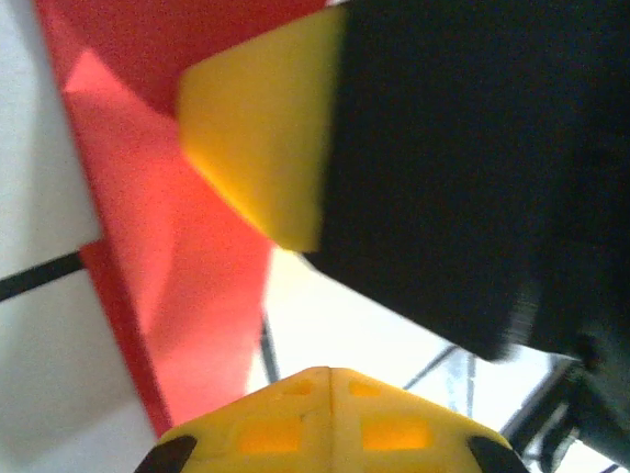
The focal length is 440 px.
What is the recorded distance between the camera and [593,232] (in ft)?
0.20

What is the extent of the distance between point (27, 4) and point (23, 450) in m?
0.08

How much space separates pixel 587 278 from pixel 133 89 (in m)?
0.08

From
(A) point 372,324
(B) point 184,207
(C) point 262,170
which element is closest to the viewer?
(C) point 262,170

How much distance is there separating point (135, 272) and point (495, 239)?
0.217ft

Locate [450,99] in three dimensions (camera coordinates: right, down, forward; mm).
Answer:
(16, -16, 51)

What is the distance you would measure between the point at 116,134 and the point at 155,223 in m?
0.02

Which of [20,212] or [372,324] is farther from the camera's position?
[372,324]

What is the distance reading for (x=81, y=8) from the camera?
0.07 m

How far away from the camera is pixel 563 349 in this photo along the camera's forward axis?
0.07 metres

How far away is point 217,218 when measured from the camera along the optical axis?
0.09 metres

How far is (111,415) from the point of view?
0.09m

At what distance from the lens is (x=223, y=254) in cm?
9.7

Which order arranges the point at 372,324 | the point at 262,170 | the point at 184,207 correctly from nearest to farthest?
the point at 262,170
the point at 184,207
the point at 372,324

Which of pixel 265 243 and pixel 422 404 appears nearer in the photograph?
pixel 422 404

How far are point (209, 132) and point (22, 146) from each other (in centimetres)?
3.0

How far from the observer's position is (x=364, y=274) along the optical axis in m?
0.06

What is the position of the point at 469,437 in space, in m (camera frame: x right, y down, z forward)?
(0.023, 0.029, 0.064)

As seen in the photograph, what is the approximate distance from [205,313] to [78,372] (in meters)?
0.03

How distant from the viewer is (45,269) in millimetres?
76

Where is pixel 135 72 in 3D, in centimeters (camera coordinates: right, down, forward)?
(-3.1, -2.9, 7.5)

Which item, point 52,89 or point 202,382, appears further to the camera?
point 202,382

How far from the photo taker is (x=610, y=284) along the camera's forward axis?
0.201 ft
